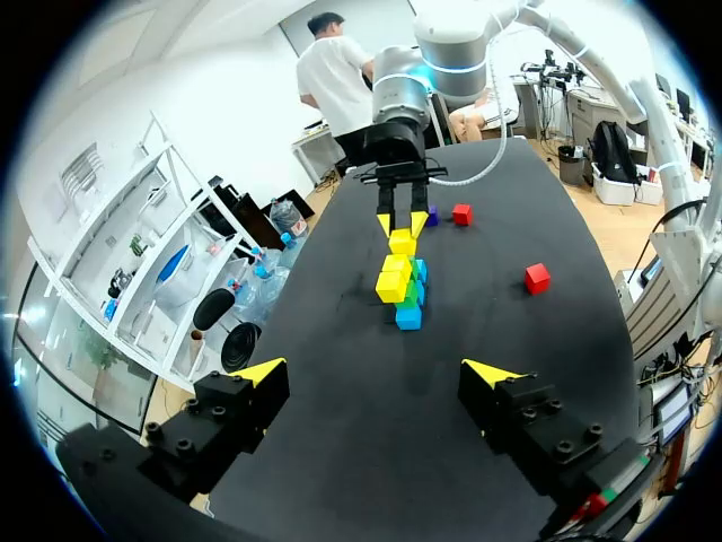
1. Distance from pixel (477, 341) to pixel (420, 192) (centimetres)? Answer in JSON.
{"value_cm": 22.6}
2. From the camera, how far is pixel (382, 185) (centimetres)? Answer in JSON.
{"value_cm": 35.0}
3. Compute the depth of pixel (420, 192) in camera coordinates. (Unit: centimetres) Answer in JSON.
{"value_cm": 32.6}
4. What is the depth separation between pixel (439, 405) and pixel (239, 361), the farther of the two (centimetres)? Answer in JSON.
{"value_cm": 74.5}
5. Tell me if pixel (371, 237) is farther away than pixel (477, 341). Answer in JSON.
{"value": true}
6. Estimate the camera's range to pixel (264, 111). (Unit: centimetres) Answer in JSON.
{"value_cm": 207.4}
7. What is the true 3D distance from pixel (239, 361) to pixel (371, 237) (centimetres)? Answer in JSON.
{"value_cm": 96.2}
